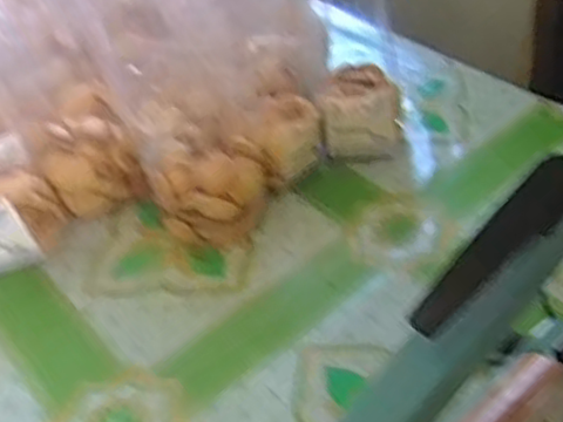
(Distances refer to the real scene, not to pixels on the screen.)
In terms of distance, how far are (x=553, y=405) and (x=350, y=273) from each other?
0.248m

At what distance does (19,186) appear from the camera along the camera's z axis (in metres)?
0.722

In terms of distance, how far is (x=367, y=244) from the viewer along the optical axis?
70.5 cm

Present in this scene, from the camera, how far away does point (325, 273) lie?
2.251ft

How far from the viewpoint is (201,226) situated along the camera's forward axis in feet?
2.372

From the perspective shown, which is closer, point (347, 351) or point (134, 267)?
point (347, 351)

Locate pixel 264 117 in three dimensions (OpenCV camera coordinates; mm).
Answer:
(-15, -89, 748)

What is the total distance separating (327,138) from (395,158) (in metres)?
0.072

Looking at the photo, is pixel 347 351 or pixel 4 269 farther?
pixel 4 269

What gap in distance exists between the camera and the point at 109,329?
2.235ft

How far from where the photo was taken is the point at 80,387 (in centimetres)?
64.2

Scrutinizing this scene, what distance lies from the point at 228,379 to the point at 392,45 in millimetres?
499

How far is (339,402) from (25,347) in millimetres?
271

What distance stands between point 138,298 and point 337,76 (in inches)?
11.77

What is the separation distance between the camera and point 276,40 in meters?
0.822

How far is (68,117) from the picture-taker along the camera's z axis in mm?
799

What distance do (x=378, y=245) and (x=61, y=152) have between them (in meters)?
0.308

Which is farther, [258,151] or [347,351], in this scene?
[258,151]

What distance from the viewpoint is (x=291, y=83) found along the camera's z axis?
815mm

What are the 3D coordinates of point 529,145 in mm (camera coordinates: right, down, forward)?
(253, -66, 767)

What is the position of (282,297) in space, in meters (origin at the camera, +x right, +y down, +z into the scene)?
(0.002, 0.073, 0.675)
